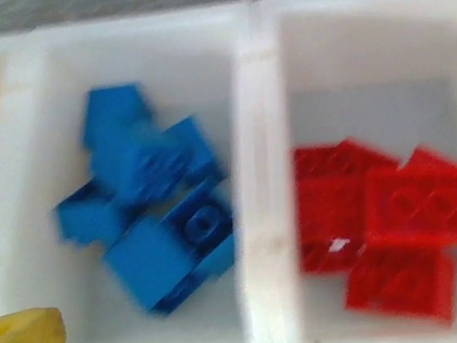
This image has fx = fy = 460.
**Looking through the camera, which side of the blue bricks at 157,223 does the red bricks at 408,217 not sit on, right or left?**
left

**A card covers exactly one half of the image, right or left. Which half must it be if the red bricks at 408,217 is showing?**
left

